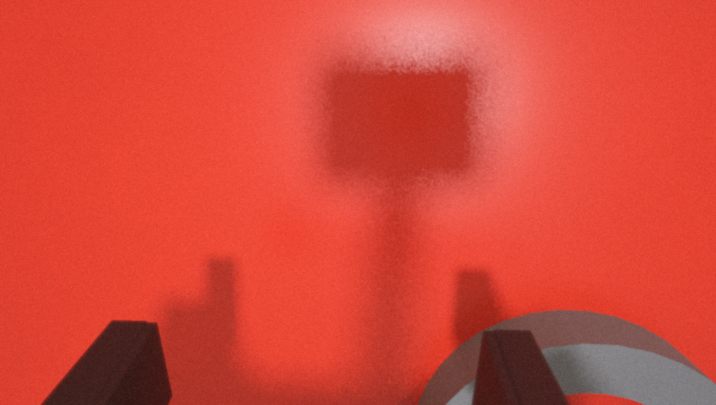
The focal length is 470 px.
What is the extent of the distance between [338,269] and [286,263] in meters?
0.019

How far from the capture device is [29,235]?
0.177m

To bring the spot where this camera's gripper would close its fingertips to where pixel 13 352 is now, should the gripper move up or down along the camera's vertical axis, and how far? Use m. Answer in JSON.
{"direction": "down", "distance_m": 0.022}

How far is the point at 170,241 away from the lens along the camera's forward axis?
171 mm

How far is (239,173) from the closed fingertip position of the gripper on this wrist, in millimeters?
78

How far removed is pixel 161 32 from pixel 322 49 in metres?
0.055

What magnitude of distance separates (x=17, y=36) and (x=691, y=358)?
0.843ft

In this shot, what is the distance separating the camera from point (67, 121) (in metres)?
0.167

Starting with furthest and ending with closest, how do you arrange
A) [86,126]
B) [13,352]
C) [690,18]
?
[13,352]
[86,126]
[690,18]

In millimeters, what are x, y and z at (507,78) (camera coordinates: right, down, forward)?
(47, -39, 148)

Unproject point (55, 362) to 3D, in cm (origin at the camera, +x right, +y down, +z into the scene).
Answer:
(-12.1, 6.4, 18.7)

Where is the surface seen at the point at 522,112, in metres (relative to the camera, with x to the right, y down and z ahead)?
(0.053, -0.029, 0.149)

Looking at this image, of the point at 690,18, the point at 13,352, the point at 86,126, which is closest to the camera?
the point at 690,18

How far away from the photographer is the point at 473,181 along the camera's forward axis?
15.5cm

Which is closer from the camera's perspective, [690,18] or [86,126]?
[690,18]

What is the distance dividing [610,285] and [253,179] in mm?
127

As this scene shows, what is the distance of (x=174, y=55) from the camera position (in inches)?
6.22

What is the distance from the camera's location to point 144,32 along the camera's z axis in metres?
0.158

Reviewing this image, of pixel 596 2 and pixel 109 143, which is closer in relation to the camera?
pixel 596 2

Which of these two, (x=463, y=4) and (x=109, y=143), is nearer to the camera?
(x=463, y=4)

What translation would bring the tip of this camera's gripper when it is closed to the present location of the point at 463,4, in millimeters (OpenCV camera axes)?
(42, -100, 34)

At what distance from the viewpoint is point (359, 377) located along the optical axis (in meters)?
0.173

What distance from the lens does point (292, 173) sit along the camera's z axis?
16.1cm

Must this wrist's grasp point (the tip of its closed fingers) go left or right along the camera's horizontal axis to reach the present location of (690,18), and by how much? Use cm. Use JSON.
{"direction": "right", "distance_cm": 10.8}

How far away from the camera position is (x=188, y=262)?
0.565 feet

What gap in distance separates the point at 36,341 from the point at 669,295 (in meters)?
0.235

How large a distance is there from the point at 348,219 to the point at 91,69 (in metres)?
0.103
